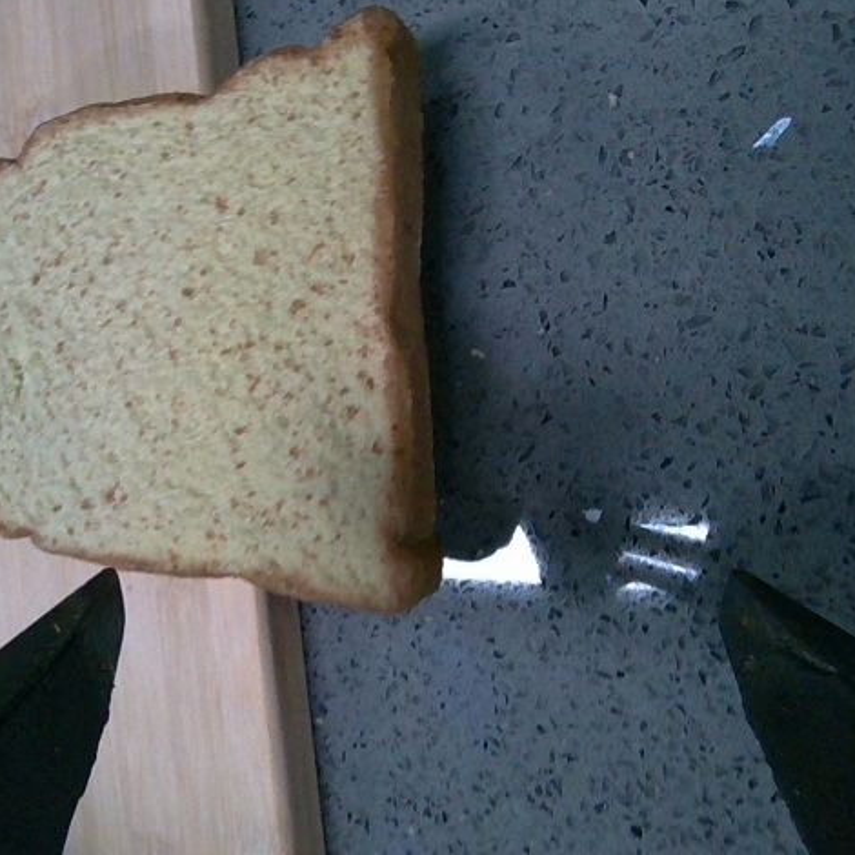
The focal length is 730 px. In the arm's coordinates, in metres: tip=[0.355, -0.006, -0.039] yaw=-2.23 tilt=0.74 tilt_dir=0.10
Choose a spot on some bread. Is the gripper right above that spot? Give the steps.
Bread: pixel (186, 353)
Where the gripper would land: (533, 535)
Error right in the image: about -0.073 m
Error up in the image: about 0.037 m
Image right, in the arm's axes = (cos(yaw), sin(yaw)) = (cos(-2.23), sin(-2.23)) = (-0.612, -0.790)
Image up, in the arm's axes = (-sin(yaw), cos(yaw)) = (0.790, -0.612)
Move = error right * image right + error up * image up = -0.073 * (-0.612, -0.790) + 0.037 * (0.790, -0.612) = (0.074, 0.035) m
Goal = tip + move = (0.355, -0.006) + (0.074, 0.035) = (0.429, 0.029) m
Length of the move = sqrt(0.074^2 + 0.035^2) = 0.082 m
Lined up (within 0.02 m)? 0.082 >= 0.02, so no
